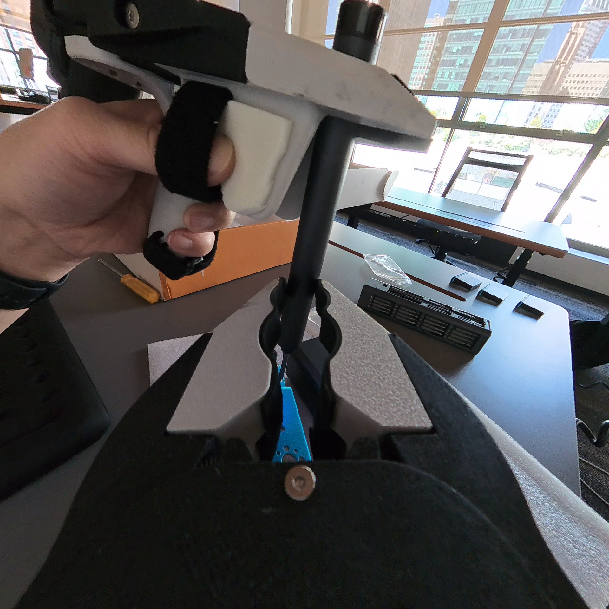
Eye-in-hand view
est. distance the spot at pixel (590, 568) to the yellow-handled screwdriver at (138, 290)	469 millimetres.
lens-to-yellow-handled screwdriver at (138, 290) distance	329 millimetres.
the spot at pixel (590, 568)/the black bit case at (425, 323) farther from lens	The black bit case at (425, 323).
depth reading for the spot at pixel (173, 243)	138 millimetres.
